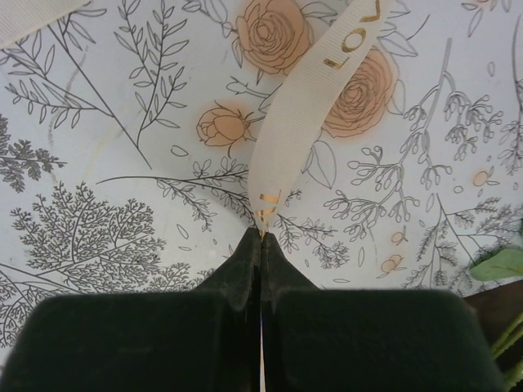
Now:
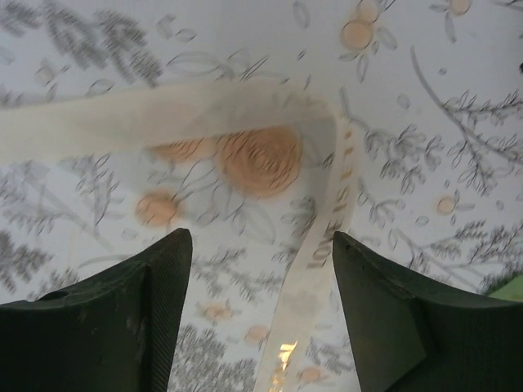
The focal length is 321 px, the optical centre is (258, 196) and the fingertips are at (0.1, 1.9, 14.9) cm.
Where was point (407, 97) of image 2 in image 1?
[495, 66]
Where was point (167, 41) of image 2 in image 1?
out of view
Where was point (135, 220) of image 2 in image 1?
[192, 134]
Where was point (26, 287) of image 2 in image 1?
[14, 200]
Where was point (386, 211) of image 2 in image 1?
[435, 175]
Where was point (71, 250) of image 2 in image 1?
[94, 159]
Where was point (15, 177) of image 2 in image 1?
[43, 37]
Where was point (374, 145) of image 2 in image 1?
[452, 107]
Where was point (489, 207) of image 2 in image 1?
[508, 186]
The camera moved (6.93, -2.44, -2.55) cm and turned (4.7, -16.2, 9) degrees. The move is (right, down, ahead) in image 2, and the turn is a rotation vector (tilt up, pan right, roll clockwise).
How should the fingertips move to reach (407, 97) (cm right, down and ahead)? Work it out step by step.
Same point in image 1: (495, 66)
Lens distortion: small
Corrected for the turn = (495, 66) rotated by (-4.7, 16.2, -9) degrees = (630, 10)
Parallax in x = 630 - 407 = 223 px
Pixels from centre = 630 - 258 = 372 px
Depth = (focal length × move right - pixels from centre × move ahead) / parallax = (321 × 6.93 - 372 × (-2.55)) / 223 = (2224.53 - (-948.6)) / 223 = 3173.13 / 223 = 14.2 cm
Right of the camera = (x - centre x) × depth / focal length = (407 - 258) × 14.2 / 321 = 6.6 cm
Down from the camera = (y - centre y) × depth / focal length = (97 - 196) × 14.2 / 321 = -4.4 cm
Offset = (right, down, depth) - fingertips = (6.6, -4.4, 14.2) - (0.1, 1.9, 14.9) = (6.5, -6.3, -0.7) cm
Between the fingers? no
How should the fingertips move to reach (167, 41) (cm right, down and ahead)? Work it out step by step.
Same point in image 1: out of view, so can't triangulate
Depth ≈ 13.0 cm
Right of the camera = (x - centre x) × depth / focal length = (167 - 258) × 13.0 / 321 = -3.7 cm
Down from the camera = (y - centre y) × depth / focal length = (41 - 196) × 13.0 / 321 = -6.3 cm
Offset = (right, down, depth) - fingertips = (-3.7, -6.3, 13.0) - (0.1, 1.9, 14.9) = (-3.8, -8.2, -1.9) cm
Between the fingers? no
